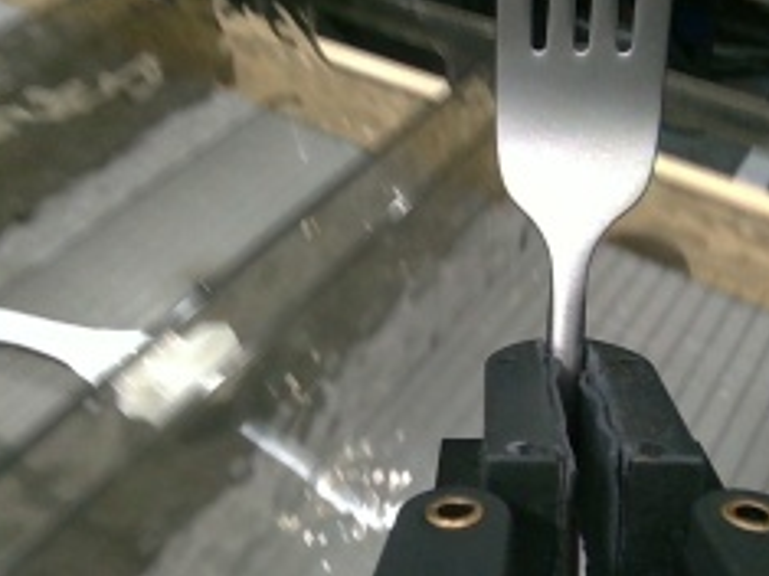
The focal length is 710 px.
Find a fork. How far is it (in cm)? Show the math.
Location: (574, 93)
Opposite edges: (502, 171), (649, 171)
Span in pixels = 649 − 502 = 147 px
Physical span ≈ 1.8 cm
Distance = focal length × physical span / span in pixels = 710 × 1.8 / 147 = 8.7 cm
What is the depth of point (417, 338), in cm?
26.3
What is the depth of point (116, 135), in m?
0.337
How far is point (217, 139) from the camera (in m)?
0.362
